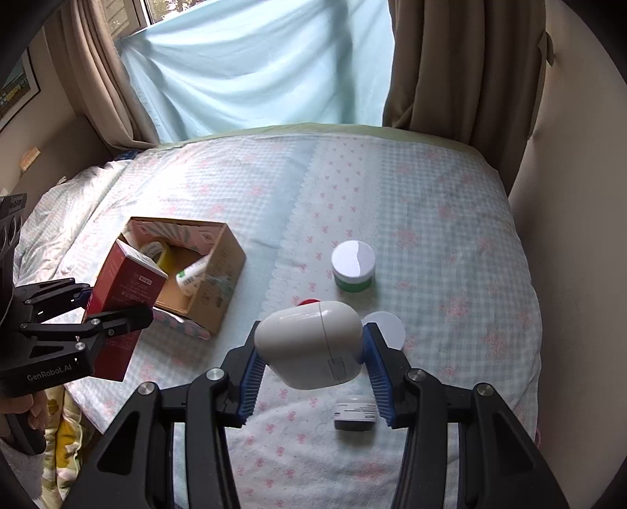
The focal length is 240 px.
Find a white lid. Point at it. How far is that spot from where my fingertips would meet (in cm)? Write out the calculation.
Where the fingertips would meet: at (316, 335), depth ≈ 12.9 cm
White lid: at (353, 257), depth ≈ 36.5 cm
Ahead = object depth - fingertip depth = 36.5 - 12.9 = 23.6 cm
Right of the fingertips ≈ 5.9 cm
Down from the fingertips ≈ -5.5 cm
Total distance = √(ahead² + right² + down²) = √(23.6² + 5.9² + (-5.5)²) = 24.9 cm
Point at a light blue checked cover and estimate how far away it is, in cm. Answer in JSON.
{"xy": [432, 209], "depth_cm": 45.2}
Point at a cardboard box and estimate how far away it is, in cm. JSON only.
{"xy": [129, 280], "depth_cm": 13.0}
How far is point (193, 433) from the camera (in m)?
0.044
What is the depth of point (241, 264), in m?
0.443
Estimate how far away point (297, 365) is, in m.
0.097
